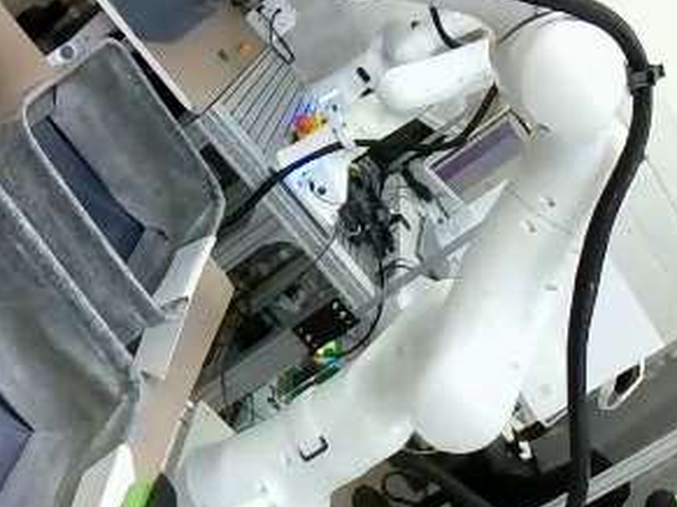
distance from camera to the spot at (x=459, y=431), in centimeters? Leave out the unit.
71.3

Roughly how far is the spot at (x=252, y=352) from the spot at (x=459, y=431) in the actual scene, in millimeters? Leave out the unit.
674

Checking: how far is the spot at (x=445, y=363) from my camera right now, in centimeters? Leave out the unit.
71.4

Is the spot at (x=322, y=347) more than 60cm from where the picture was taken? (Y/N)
Y

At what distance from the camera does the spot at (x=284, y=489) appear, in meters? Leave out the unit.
0.792

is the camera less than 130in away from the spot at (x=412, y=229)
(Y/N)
Y

